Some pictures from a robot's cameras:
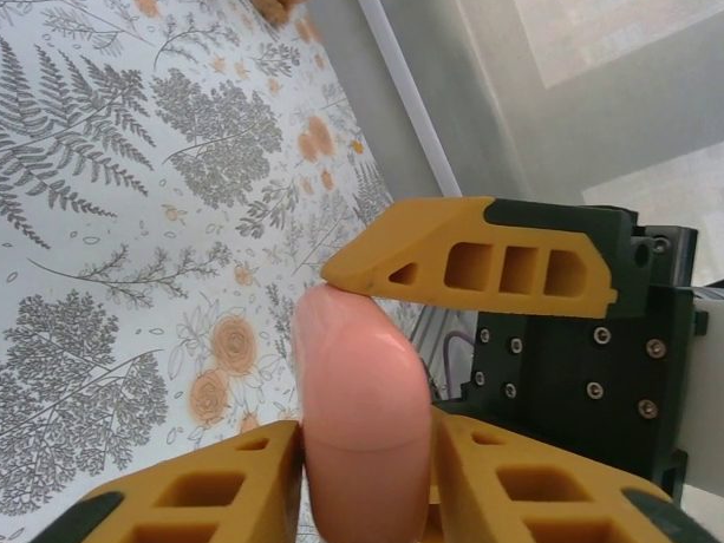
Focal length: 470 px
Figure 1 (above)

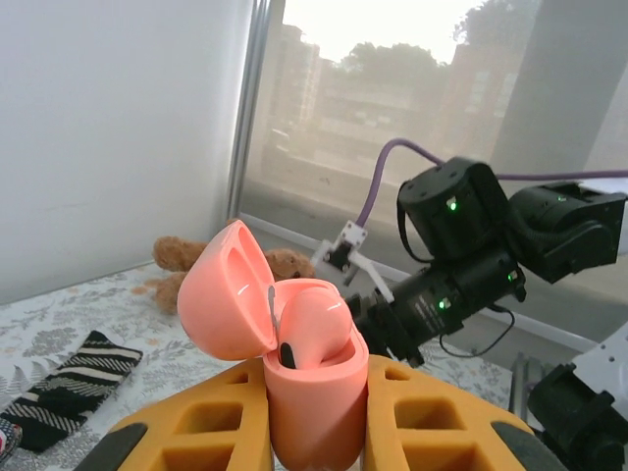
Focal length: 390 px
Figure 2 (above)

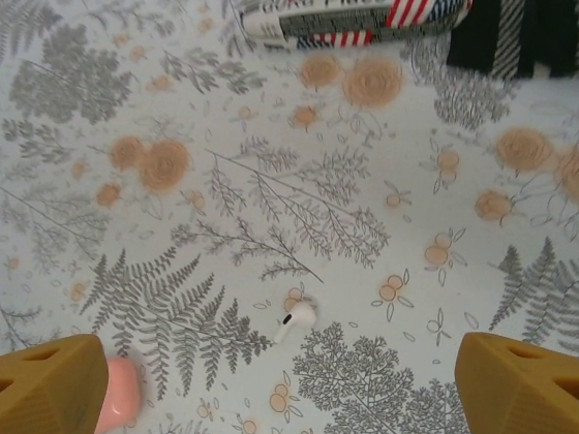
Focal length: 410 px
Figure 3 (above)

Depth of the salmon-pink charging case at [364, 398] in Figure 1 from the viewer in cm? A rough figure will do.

7

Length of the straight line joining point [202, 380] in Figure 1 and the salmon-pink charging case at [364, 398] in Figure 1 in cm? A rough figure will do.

23

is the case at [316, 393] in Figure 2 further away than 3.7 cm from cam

yes

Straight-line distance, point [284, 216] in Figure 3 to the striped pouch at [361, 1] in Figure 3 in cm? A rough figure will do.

15

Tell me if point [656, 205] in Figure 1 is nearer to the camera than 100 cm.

yes

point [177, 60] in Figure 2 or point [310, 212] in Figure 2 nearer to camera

point [177, 60] in Figure 2

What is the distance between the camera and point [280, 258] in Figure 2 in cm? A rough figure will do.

74

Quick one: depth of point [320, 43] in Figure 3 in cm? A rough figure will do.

29

